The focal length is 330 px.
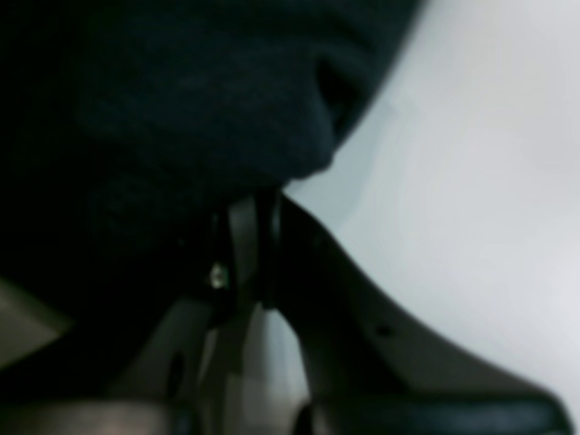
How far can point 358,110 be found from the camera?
0.113m

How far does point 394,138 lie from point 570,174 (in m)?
0.054

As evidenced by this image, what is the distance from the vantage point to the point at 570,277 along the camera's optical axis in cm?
10.7

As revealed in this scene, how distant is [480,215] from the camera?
0.111m

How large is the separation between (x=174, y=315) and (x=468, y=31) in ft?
0.431

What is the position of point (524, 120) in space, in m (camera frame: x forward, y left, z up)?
(0.115, -0.075, 0.031)

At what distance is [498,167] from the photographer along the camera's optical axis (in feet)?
0.371

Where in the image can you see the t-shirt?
[138, 121]

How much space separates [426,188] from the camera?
11.3 cm

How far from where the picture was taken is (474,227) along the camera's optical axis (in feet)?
0.361

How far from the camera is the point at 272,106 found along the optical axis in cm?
9.9

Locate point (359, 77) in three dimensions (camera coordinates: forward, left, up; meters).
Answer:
(0.110, -0.022, 0.045)

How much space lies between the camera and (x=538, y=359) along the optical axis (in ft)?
0.339

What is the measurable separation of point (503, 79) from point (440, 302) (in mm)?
77

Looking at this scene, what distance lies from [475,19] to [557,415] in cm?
12.6
